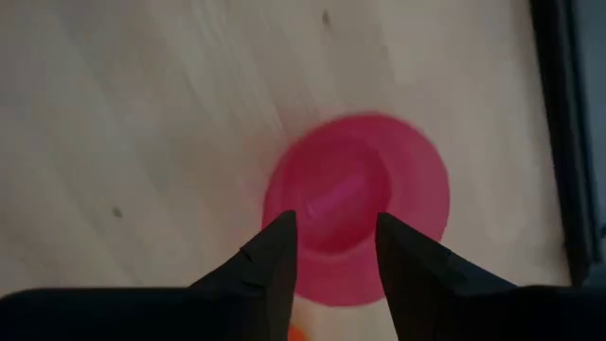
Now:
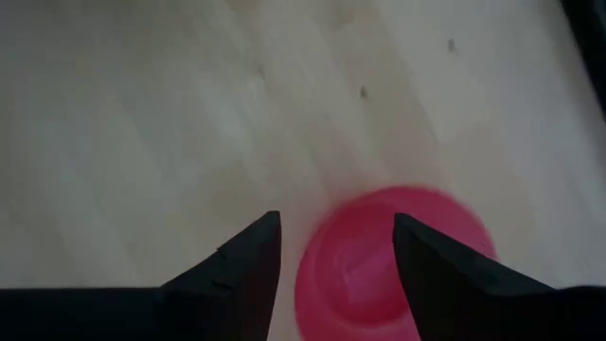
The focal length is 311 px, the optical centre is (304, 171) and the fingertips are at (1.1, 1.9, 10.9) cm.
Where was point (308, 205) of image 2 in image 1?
[265, 135]
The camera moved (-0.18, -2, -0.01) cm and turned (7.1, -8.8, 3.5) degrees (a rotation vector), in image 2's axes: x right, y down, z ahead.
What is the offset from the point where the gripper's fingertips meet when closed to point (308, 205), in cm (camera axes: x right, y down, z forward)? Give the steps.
In image 1: (265, 135)
Lens distortion: small
With the camera's turn undone = (265, 135) rotated by (-7.1, 8.8, -3.5) degrees = (312, 175)
Parallax in y = 175 − 205 = -30 px
Pixels from centre = 175 − 171 = 4 px
Depth = (focal length × move down − pixels from centre × move ahead) / parallax = (311 × (-2) − 4 × (-0.01)) / (-30) = (-622 − (-0.04)) / (-30) = -621.96 / (-30) = 20.7 cm
Right of the camera = (x − centre x) × depth / focal length = (308 − 304) × 20.7 / 311 = 0.3 cm
Down from the camera = (y − centre y) × depth / focal length = (205 − 171) × 20.7 / 311 = 2.3 cm
From the fingertips = (right, down, depth) − fingertips = (0.3, 2.3, 20.7) − (1.1, 1.9, 10.9) = (-0.8, 0.4, 9.8) cm
Between the fingers? no
